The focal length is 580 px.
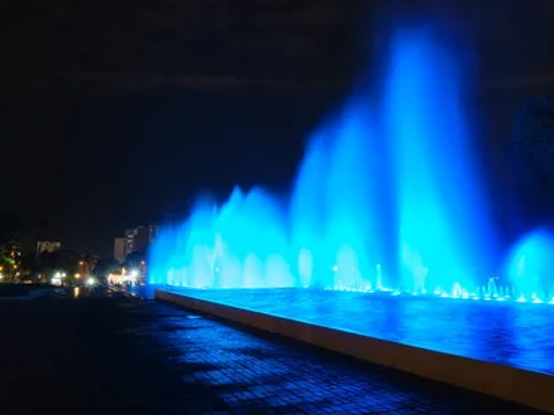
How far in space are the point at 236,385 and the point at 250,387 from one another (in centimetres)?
20

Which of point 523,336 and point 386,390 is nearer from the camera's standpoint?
point 386,390

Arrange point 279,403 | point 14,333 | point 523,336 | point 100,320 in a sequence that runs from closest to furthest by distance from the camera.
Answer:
point 279,403 < point 523,336 < point 14,333 < point 100,320

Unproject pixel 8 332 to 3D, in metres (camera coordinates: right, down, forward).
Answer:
(-6.61, 3.08, 14.78)

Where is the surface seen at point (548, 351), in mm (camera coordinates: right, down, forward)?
(3771, 2001, 7876)

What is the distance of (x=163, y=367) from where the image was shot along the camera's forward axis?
8.65 metres

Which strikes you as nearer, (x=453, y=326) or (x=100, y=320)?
(x=453, y=326)

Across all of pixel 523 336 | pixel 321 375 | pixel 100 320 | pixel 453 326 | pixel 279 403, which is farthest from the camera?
pixel 100 320

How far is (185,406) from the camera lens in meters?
6.22

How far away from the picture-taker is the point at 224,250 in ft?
139

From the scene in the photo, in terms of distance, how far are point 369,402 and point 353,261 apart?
1276 inches

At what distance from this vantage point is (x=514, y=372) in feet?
19.0

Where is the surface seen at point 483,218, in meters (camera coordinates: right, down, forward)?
(11.67, 0.64, 32.26)

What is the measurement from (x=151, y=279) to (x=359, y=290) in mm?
39706

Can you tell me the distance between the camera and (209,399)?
6.54m

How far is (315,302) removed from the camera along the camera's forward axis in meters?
19.8

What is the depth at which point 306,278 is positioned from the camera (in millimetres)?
38748

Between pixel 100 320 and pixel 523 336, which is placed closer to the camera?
pixel 523 336

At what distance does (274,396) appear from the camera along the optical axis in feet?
21.5

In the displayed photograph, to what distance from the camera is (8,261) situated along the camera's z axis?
76781 mm

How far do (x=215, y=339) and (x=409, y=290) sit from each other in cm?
1954

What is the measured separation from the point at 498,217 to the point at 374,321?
871 inches

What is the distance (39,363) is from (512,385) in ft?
23.8
